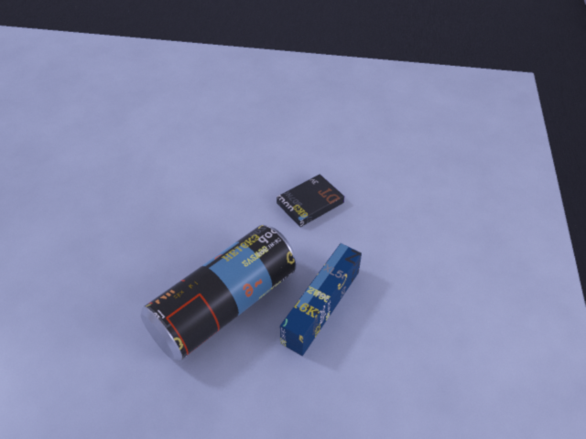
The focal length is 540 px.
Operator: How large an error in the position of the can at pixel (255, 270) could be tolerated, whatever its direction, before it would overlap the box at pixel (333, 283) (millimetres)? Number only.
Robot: 22
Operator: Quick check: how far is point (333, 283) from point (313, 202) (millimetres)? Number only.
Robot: 116
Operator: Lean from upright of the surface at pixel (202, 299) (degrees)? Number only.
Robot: 65
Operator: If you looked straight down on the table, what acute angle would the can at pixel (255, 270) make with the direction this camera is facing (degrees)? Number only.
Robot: 46
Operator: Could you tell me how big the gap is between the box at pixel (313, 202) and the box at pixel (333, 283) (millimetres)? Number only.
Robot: 57
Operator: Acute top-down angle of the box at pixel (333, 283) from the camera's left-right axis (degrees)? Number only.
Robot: 58
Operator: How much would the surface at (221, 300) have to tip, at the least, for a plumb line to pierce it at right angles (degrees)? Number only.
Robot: 46
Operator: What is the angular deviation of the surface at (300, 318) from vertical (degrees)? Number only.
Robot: 90
